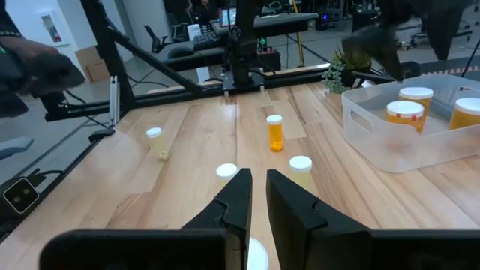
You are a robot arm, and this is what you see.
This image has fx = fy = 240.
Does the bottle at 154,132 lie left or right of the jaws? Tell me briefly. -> The bottle at 154,132? left.
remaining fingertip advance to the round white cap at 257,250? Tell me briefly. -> Roughly 5.1cm ahead of the tips.
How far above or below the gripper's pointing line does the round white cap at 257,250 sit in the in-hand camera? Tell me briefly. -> Should be 9.5cm down.
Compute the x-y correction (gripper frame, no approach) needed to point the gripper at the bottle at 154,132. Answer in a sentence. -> It's 16.4cm left and 9.0cm down.
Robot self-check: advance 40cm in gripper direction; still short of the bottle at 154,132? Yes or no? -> No.
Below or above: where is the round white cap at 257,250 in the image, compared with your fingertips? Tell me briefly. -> The round white cap at 257,250 appears below the fingertips in the image.
